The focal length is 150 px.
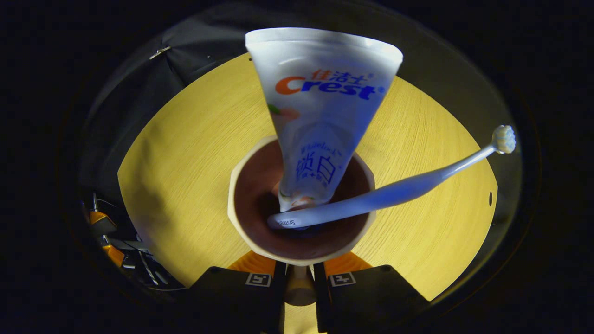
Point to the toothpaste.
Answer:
(320, 116)

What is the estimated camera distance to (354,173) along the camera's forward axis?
7.9 cm

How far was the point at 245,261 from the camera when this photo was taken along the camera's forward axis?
8.0cm

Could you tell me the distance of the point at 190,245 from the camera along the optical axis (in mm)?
158

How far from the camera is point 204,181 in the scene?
7.41 inches

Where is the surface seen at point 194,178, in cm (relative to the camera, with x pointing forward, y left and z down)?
(19.0, 15.9, 1.3)

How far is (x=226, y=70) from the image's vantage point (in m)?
0.275

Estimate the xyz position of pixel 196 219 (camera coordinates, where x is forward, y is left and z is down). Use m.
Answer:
(0.171, 0.148, 0.081)

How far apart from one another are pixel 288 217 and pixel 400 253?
182 mm

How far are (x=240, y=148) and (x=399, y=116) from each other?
0.909ft

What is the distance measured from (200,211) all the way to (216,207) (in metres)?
0.032

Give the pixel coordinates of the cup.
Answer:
(299, 248)

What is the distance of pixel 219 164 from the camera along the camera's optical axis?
0.194m

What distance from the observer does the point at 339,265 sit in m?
0.073

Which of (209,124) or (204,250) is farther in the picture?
(209,124)

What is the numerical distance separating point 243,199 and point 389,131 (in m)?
0.230

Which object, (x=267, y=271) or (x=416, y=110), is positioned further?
(x=416, y=110)

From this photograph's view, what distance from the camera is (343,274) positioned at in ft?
0.193

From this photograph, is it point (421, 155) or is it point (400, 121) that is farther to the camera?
point (400, 121)
